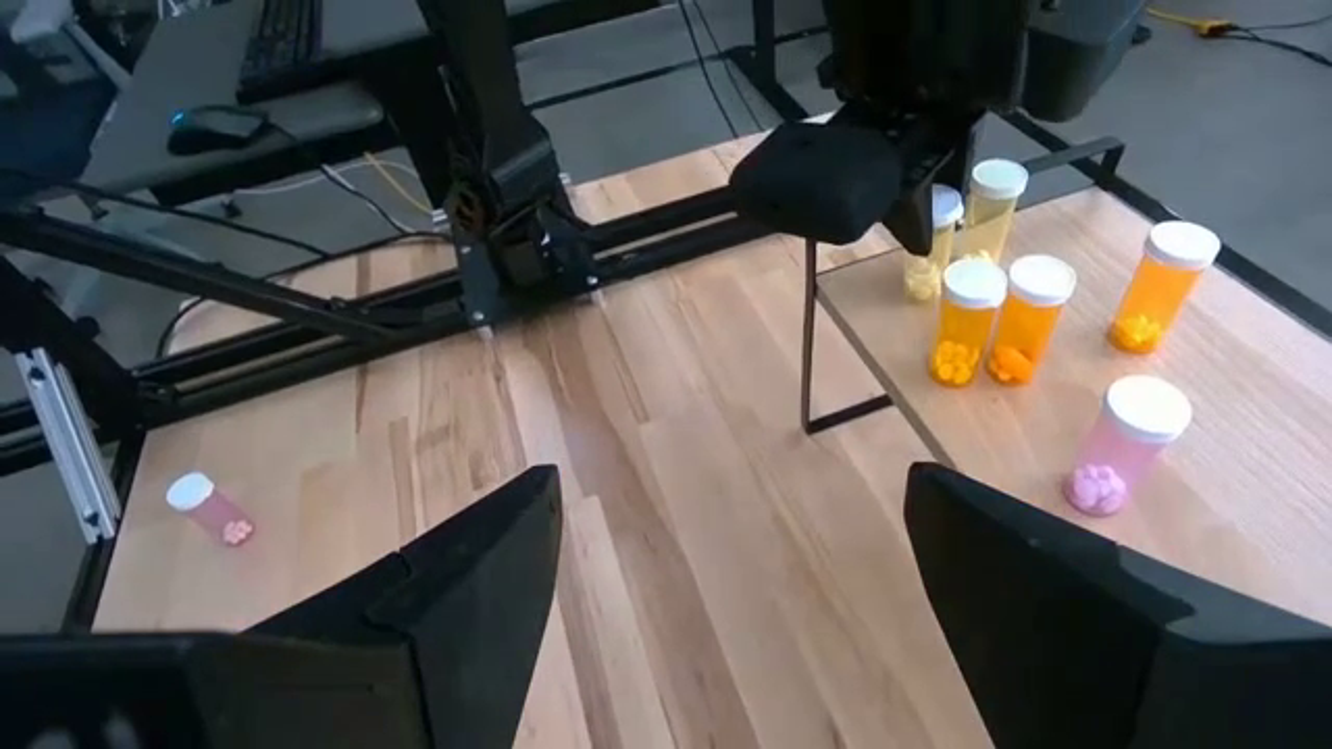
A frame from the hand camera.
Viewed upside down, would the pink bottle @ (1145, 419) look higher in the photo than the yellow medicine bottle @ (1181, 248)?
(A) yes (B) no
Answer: A
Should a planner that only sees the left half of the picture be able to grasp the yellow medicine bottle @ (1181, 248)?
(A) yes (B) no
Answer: B
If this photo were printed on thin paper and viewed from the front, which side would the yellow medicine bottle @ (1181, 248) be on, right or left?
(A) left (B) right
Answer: B
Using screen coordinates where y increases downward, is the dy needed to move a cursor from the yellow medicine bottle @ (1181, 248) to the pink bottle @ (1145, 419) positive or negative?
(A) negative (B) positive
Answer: B
